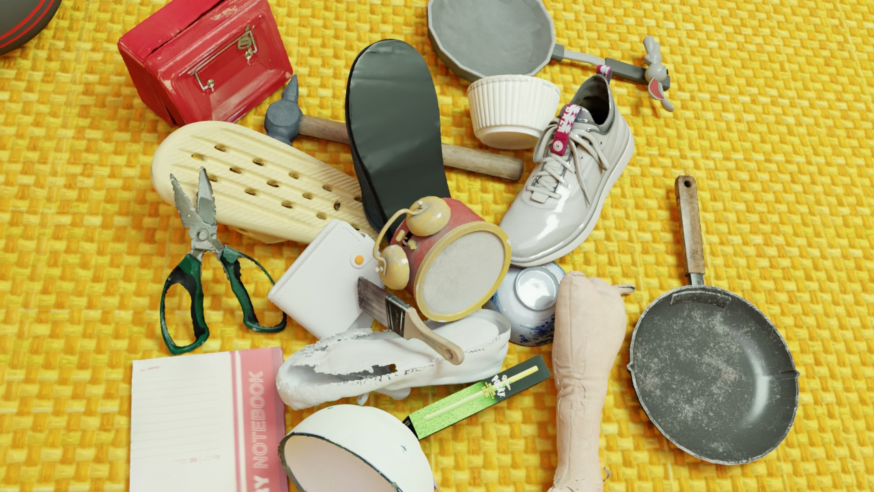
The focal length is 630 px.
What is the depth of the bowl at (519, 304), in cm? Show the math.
Opposite edges: (526, 267), (526, 346)
Real size across the view ≈ 9.0 cm
Apparent size = 346 - 267 = 79 px
Distance = focal length · real size / apparent size = 630 · 9.0 / 79 = 71.8 cm
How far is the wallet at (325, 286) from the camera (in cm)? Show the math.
Opposite edges: (372, 238), (301, 326)
Real size across the view ≈ 12.3 cm
Apparent size = √((372 - 301)² + (326 - 238)²) = 113 px
Distance = focal length · real size / apparent size = 630 · 12.3 / 113 = 68.6 cm
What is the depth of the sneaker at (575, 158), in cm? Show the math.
Opposite edges: (608, 81), (512, 264)
Real size across the view ≈ 24.0 cm
Apparent size = √((608 - 512)² + (264 - 81)²) = 207 px
Distance = focal length · real size / apparent size = 630 · 24.0 / 207 = 73.0 cm
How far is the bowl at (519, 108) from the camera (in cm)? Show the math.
Opposite edges: (467, 96), (560, 96)
Real size across the view ≈ 11.5 cm
Apparent size = 560 - 467 = 93 px
Distance = focal length · real size / apparent size = 630 · 11.5 / 93 = 77.9 cm
